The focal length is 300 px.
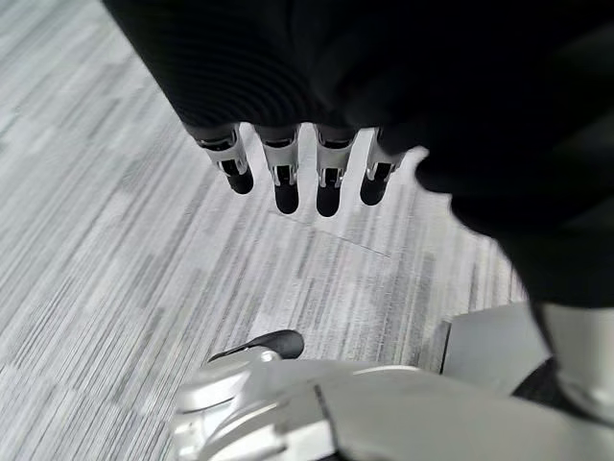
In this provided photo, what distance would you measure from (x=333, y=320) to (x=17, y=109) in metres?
0.788

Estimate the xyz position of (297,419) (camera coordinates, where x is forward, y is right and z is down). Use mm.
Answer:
(147, -8, 84)

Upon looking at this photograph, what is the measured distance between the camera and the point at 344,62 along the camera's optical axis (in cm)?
6.0

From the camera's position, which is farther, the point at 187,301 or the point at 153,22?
the point at 187,301

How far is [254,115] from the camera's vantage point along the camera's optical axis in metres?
0.089

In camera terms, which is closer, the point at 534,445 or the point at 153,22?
the point at 153,22

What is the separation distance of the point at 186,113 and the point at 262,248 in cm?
54.5

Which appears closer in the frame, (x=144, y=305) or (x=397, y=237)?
(x=144, y=305)

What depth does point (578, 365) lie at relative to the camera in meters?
0.106

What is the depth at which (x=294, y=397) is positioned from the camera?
0.167 metres

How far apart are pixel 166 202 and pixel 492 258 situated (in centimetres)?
75.2

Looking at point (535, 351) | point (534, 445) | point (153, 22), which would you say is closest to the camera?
point (153, 22)

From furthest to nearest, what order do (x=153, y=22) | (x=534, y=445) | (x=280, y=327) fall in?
(x=280, y=327)
(x=534, y=445)
(x=153, y=22)

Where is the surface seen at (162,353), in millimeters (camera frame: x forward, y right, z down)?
(524, -266, 187)

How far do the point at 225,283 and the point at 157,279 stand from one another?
123mm

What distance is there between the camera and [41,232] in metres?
0.549

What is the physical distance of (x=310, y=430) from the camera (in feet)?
0.454

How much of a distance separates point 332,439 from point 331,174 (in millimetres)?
126

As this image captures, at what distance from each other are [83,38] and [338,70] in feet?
3.181

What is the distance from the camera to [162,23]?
6.3 centimetres

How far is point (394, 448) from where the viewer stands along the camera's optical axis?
11.8cm

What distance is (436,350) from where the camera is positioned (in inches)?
24.75

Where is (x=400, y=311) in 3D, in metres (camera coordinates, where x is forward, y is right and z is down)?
(0.641, 0.184, 0.138)
